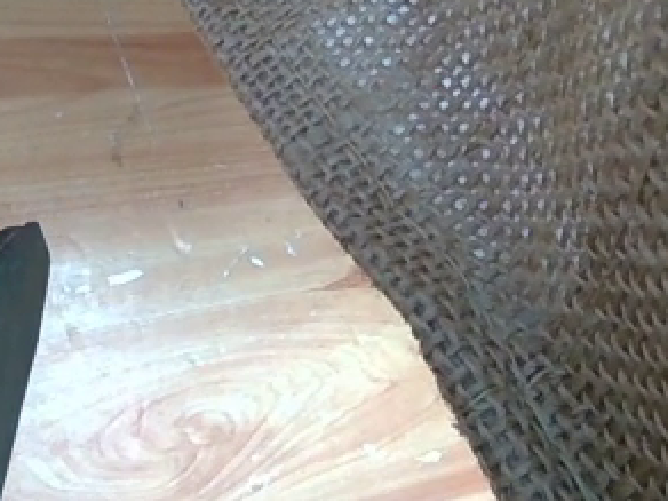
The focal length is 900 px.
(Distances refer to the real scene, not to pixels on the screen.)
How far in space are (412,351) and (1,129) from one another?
0.143 m

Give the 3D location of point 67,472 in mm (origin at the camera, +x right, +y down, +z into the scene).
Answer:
(-67, 55, 225)

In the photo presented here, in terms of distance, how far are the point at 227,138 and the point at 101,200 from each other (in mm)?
37

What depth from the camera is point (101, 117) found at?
21.0cm

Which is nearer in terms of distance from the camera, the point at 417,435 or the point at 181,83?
the point at 181,83

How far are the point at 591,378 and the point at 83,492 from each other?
0.176 m

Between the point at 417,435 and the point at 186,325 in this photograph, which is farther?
the point at 417,435

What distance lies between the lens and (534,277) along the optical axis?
0.288ft

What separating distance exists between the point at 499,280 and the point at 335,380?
18.1 centimetres

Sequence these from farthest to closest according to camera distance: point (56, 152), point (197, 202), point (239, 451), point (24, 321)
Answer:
point (239, 451) → point (197, 202) → point (56, 152) → point (24, 321)

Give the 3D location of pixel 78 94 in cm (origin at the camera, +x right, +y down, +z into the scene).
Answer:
(-6.1, -3.7, 20.6)

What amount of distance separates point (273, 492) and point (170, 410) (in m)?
0.044

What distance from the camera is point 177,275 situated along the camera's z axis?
0.758 ft

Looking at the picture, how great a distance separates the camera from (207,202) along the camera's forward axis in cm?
23.1

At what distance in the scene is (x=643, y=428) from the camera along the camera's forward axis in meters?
0.079

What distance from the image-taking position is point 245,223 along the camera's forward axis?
0.239 metres

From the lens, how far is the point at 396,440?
0.285 metres

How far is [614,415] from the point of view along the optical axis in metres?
0.081

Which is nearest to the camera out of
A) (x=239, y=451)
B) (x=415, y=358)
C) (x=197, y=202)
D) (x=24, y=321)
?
(x=24, y=321)

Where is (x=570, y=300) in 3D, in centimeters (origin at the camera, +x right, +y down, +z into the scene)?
(2.2, 0.4, 8.5)

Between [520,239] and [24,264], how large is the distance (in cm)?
8.2

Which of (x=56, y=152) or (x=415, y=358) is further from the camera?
(x=415, y=358)

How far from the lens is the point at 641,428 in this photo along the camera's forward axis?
0.259 ft
